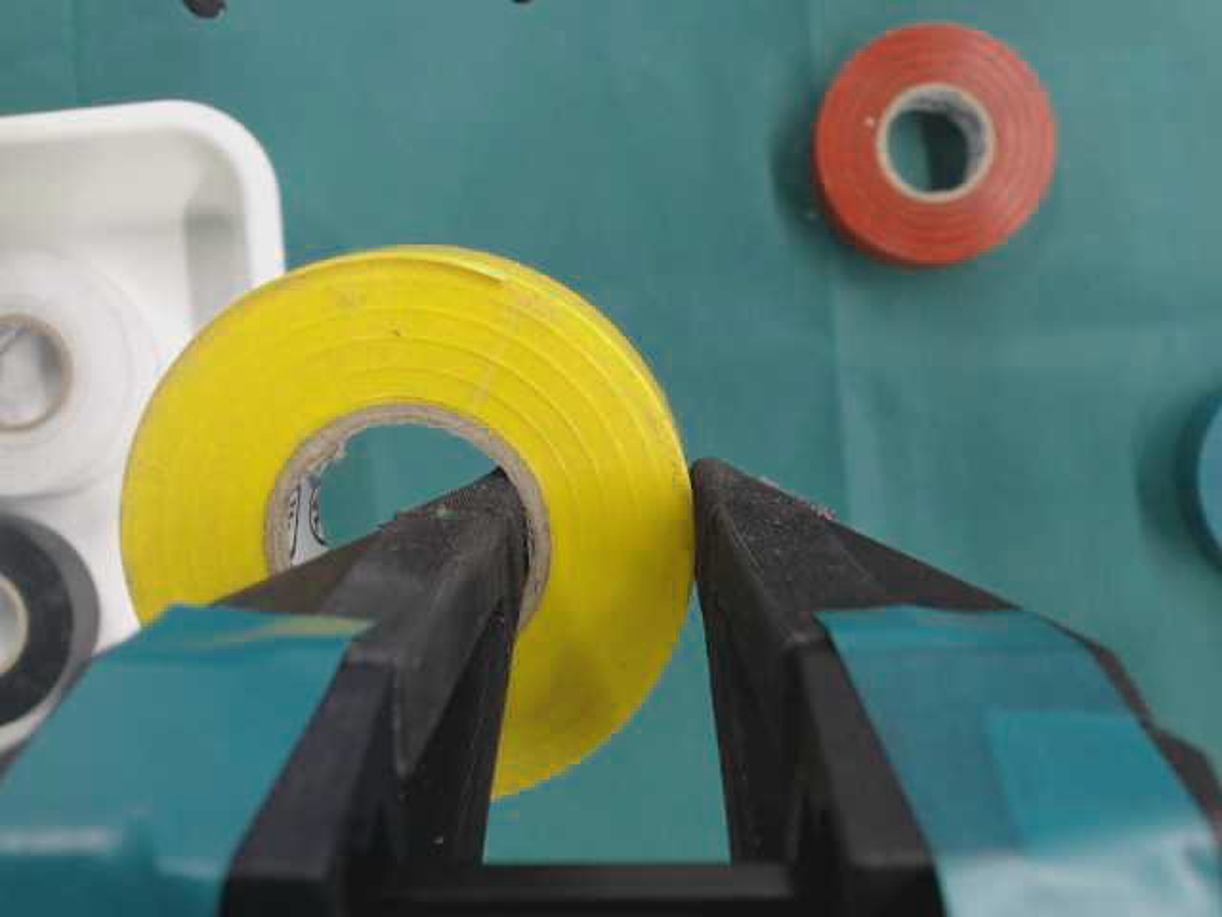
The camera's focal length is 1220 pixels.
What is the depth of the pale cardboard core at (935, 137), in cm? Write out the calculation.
Actual size: about 3.7 cm
Edges: (935, 85), (935, 201)
Size in pixels = 201 - 85 = 116 px
Depth = focal length * actual size / size in pixels = 1220 * 3.7 / 116 = 38.9 cm
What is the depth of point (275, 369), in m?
0.145
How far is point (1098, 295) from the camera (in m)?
0.395
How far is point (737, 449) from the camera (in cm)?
39.8
